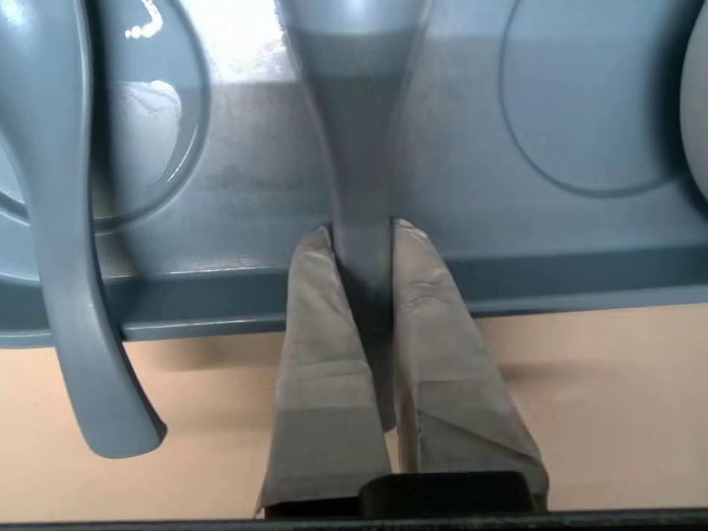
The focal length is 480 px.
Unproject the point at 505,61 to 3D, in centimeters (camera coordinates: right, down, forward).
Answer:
(4.3, -5.8, 13.7)

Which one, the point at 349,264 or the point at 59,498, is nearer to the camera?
the point at 349,264

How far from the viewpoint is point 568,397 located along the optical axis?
0.20 metres

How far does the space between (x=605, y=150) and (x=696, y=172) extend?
2.4 centimetres

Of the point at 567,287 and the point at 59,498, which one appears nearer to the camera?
the point at 567,287

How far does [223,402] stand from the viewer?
0.606ft

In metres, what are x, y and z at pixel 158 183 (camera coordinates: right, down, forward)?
(-0.059, -0.025, 0.140)

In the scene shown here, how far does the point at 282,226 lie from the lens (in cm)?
14.8

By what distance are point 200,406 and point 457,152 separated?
134 millimetres

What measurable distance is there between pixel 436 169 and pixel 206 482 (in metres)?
0.16

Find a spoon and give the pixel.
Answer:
(359, 141)

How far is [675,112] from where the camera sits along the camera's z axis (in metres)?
0.14

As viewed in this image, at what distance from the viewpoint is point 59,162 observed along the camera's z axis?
4.35 inches

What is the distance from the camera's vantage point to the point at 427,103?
141mm

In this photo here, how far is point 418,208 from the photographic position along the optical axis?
0.15m

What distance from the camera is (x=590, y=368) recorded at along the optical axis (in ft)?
0.66

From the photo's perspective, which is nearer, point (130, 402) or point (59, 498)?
point (130, 402)

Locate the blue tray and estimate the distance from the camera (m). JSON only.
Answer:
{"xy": [592, 281], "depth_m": 0.144}

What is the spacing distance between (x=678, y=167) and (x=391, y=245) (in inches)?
3.81
